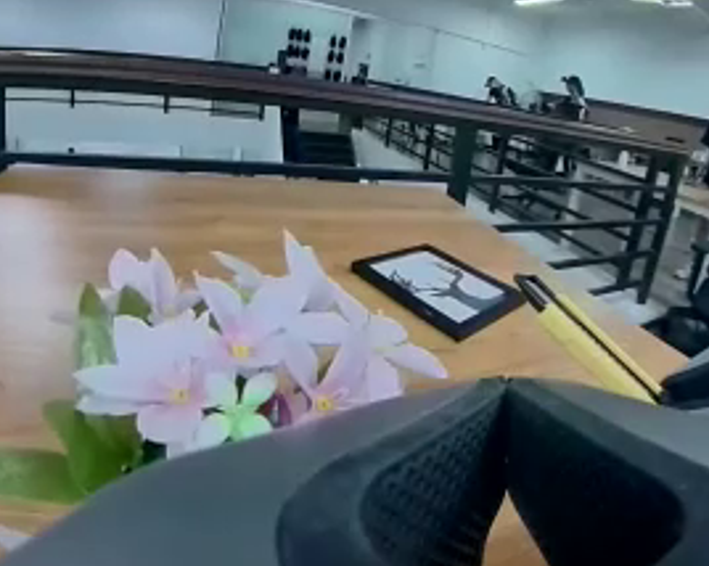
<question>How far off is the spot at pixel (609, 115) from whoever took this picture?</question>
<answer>435.7 centimetres</answer>
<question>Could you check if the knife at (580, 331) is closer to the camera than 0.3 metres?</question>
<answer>yes</answer>
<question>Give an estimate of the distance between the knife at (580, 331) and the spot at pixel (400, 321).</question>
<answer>31.0 centimetres</answer>
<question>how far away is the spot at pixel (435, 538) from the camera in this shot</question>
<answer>8.4 centimetres</answer>
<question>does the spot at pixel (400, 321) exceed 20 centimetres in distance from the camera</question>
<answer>yes</answer>
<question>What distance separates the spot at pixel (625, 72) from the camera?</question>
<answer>403.2 centimetres</answer>
